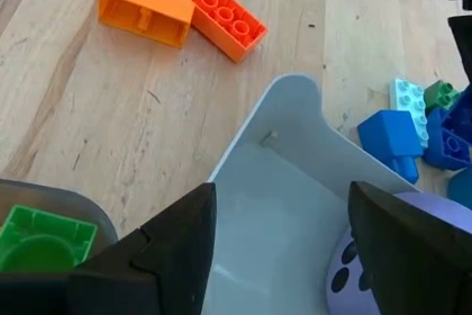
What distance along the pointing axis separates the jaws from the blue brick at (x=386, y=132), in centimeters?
16 centimeters

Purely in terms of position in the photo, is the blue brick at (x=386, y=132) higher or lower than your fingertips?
Higher

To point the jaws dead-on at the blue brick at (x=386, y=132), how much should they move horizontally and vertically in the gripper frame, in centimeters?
Right: 10 centimeters, down: 4 centimeters

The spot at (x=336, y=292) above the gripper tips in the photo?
No

